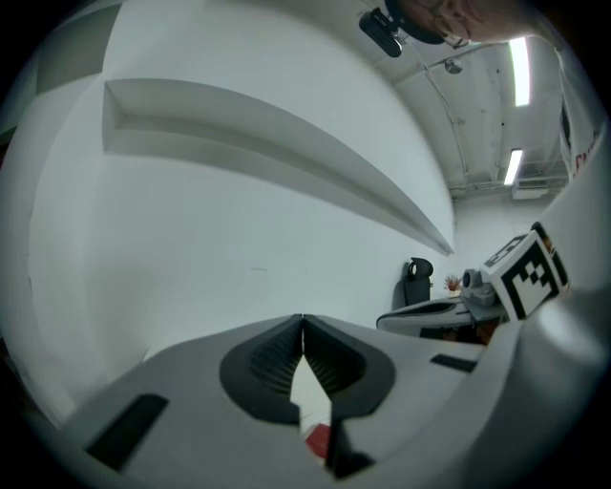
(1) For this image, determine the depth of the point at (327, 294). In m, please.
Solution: 0.572
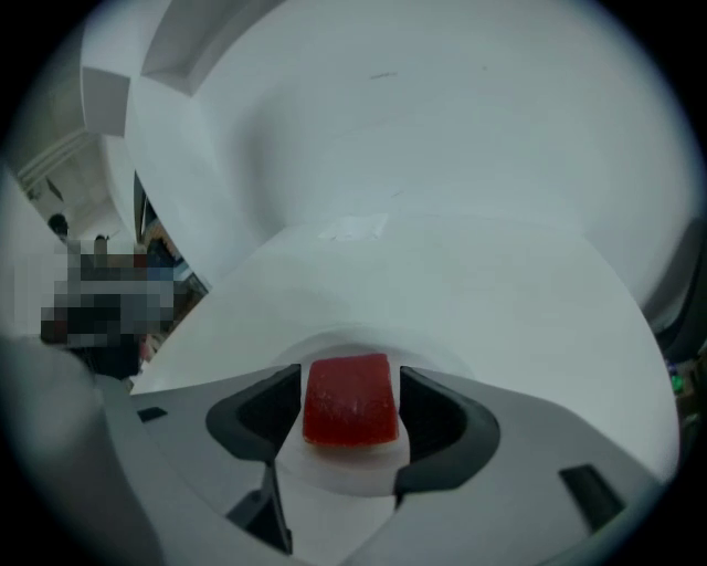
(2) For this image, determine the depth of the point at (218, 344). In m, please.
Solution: 0.196
